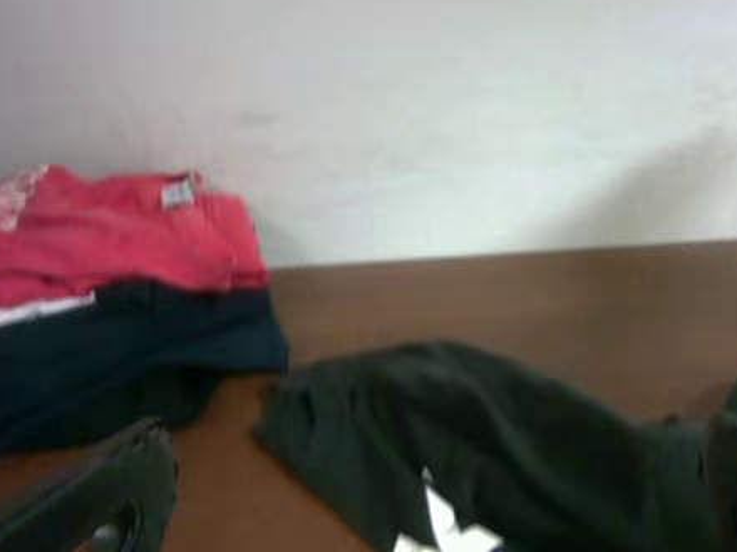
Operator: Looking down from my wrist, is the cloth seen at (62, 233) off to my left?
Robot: Yes.
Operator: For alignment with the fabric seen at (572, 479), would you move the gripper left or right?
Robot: Right.
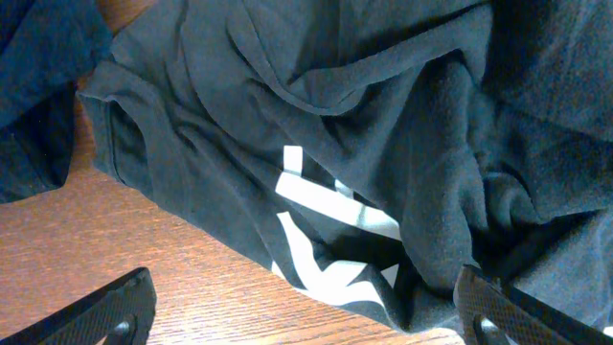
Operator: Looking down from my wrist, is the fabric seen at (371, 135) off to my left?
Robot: No.
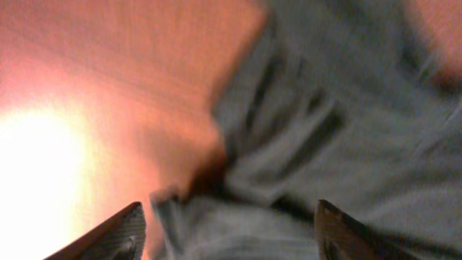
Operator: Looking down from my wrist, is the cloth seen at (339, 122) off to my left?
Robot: No.
